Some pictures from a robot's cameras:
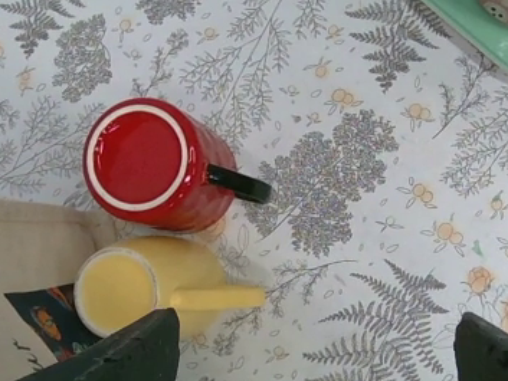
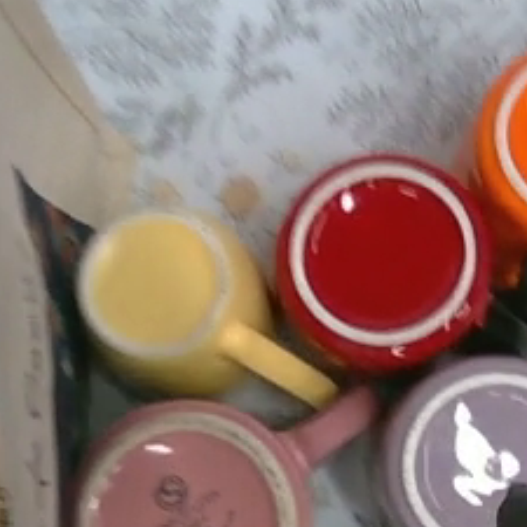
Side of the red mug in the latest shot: right.
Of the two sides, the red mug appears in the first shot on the left.
